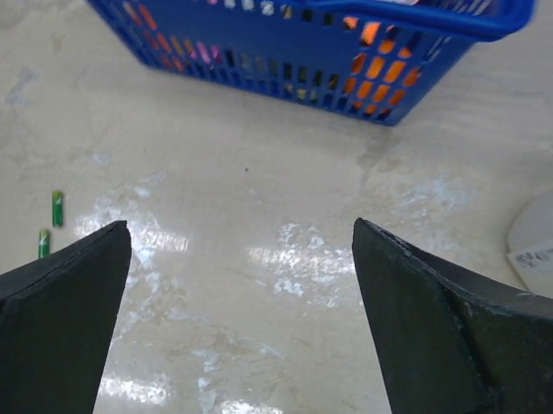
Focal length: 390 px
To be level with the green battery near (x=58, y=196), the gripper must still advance 20 centimeters.
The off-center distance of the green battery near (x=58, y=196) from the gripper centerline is 22 centimeters to the left.
